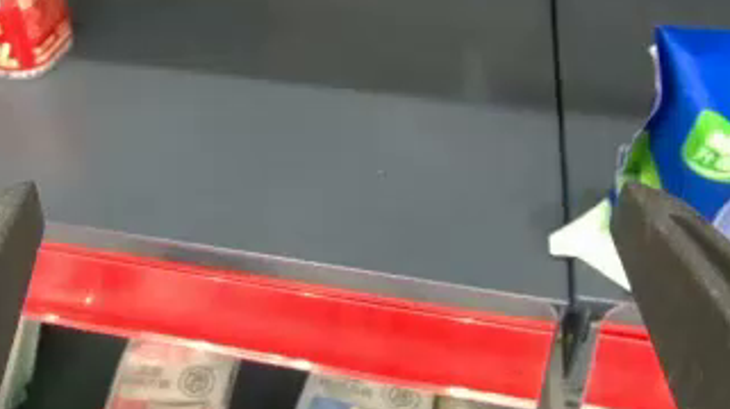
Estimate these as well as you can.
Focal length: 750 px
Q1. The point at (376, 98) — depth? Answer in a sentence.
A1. The distance between the lens and the point at (376, 98) is 39.3cm.

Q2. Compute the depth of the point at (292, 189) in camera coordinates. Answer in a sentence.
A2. The distance between the camera and the point at (292, 189) comes out to 33.4cm.

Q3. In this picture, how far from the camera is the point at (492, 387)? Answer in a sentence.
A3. The estimated depth of the point at (492, 387) from the camera is 30.8cm.

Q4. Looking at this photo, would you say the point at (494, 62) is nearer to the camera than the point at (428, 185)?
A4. Nope

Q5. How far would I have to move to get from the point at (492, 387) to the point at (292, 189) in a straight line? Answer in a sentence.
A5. Measured point to point, the point at (492, 387) and the point at (292, 189) are 11.9cm apart.

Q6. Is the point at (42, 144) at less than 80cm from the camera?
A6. Yep

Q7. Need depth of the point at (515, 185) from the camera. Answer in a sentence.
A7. The distance between the camera and the point at (515, 185) comes out to 34.7cm.

